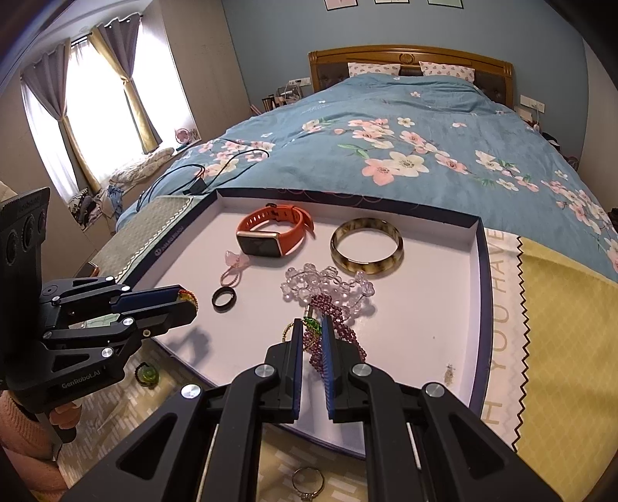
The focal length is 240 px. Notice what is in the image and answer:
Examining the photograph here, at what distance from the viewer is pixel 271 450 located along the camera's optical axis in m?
0.107

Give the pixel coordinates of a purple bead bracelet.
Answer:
(340,332)

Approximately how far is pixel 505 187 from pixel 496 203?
117 millimetres

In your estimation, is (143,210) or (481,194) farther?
(143,210)

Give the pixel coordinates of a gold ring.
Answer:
(307,483)

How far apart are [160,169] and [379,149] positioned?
6.786ft

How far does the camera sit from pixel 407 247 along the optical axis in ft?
0.627

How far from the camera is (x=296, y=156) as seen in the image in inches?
19.02

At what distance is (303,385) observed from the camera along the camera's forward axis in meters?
0.132

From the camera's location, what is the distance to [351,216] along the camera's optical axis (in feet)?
0.713

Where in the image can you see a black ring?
(224,298)

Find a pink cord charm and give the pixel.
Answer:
(232, 267)

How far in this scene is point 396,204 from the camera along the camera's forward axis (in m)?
0.192

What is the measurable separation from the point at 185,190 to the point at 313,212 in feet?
1.926

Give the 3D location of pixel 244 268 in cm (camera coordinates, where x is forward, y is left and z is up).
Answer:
(20.9, 5.9, -0.1)

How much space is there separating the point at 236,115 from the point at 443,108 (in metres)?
2.229

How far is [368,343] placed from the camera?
0.143 meters

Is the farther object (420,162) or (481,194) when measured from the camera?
(420,162)

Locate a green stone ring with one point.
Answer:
(148,373)

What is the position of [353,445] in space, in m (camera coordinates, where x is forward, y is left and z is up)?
(0.102, -0.024, -0.097)

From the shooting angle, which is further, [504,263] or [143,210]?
[143,210]

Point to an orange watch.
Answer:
[270,232]

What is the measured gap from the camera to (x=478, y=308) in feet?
0.423
